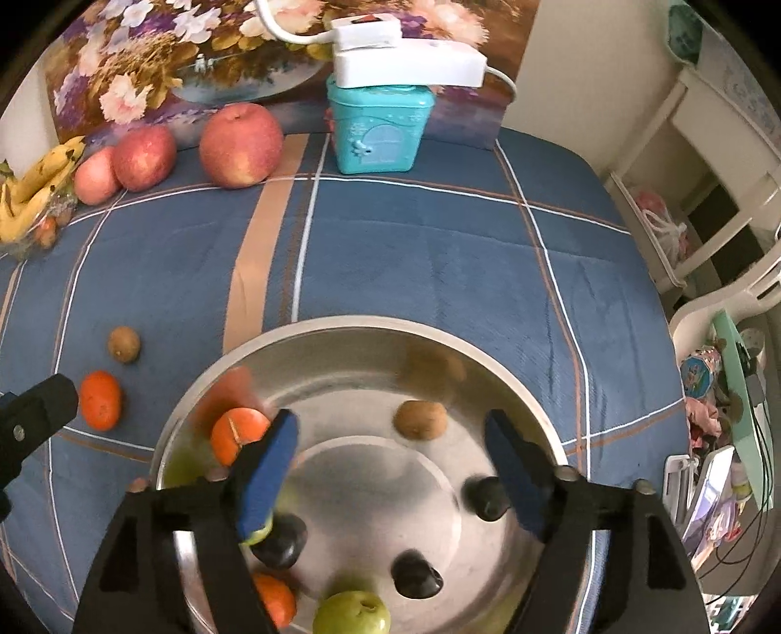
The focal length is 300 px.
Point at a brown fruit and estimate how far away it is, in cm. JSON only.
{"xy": [419, 419], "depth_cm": 14.9}
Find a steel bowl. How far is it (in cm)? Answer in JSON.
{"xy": [372, 494], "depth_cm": 14.7}
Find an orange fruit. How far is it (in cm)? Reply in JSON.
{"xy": [242, 425], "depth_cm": 12.5}
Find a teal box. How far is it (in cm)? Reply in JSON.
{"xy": [378, 124], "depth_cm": 18.6}
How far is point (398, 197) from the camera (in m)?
0.22
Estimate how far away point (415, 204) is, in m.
0.22
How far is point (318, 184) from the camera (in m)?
0.22
